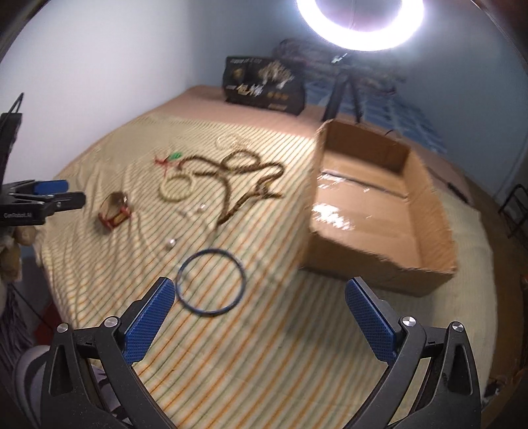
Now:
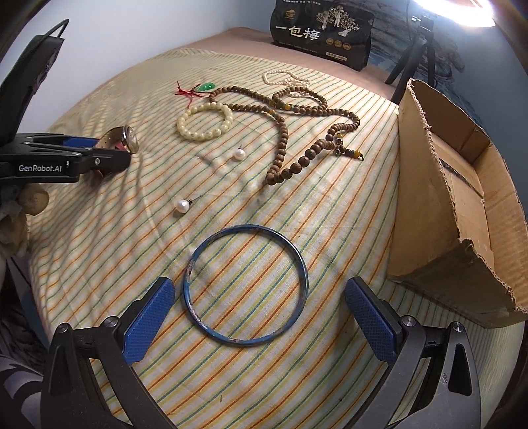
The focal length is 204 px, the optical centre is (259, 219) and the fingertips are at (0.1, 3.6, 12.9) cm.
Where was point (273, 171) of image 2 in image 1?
[222, 215]
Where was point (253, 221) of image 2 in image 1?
[212, 246]
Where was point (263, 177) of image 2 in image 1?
[217, 219]
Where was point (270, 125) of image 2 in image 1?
[221, 184]
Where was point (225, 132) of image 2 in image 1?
[192, 193]
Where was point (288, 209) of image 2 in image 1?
[232, 237]
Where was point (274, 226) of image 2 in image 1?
[224, 248]
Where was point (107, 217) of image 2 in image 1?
[121, 254]
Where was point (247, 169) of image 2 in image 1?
[207, 216]
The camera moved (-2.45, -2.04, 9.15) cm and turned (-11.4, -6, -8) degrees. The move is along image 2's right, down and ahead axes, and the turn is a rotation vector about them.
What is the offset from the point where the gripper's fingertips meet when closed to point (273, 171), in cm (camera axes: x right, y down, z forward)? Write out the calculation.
Match in image 1: (222, 215)
Lens distortion: too large to triangulate
Estimated depth ≈ 13.8 cm
Right of the camera = (x − centre x) × depth ÷ focal length = (273 − 259) × 13.8 ÷ 204 = 0.9 cm
Down from the camera = (y − centre y) × depth ÷ focal length = (171 − 219) × 13.8 ÷ 204 = -3.2 cm
From the fingertips = (right, down, depth) − fingertips = (0.9, -3.2, 13.8) − (0.1, 3.6, 12.9) = (0.8, -6.8, 0.9) cm
Between the fingers? no
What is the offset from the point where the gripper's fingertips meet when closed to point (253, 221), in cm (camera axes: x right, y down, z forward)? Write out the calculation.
Match in image 1: (212, 246)
Lens distortion: too large to triangulate
Estimated depth ≈ 12.6 cm
Right of the camera = (x − centre x) × depth ÷ focal length = (253 − 259) × 12.6 ÷ 204 = -0.4 cm
Down from the camera = (y − centre y) × depth ÷ focal length = (221 − 219) × 12.6 ÷ 204 = 0.1 cm
From the fingertips = (right, down, depth) − fingertips = (-0.4, 0.1, 12.6) − (0.1, 3.6, 12.9) = (-0.5, -3.5, -0.3) cm
Between the fingers? no
